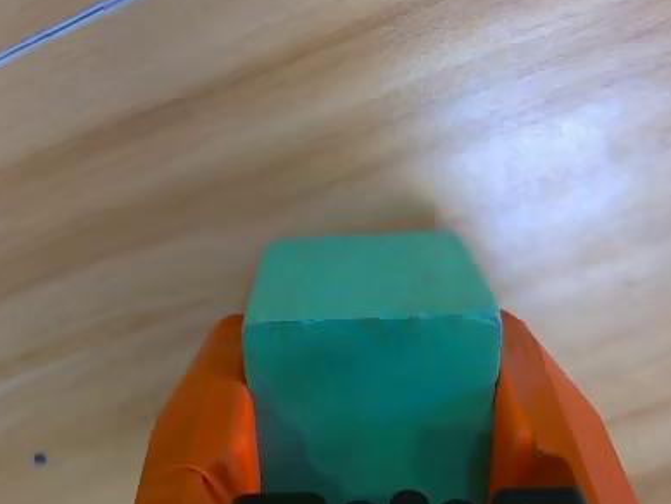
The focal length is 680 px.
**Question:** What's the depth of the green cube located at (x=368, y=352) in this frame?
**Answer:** 10.9 cm.

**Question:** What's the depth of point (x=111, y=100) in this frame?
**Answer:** 14.3 cm.

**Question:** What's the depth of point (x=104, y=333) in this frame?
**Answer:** 16.1 cm.

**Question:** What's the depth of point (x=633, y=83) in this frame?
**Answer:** 14.1 cm.

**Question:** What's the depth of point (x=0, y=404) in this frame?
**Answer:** 16.8 cm.

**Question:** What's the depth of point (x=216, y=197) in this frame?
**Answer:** 15.0 cm.

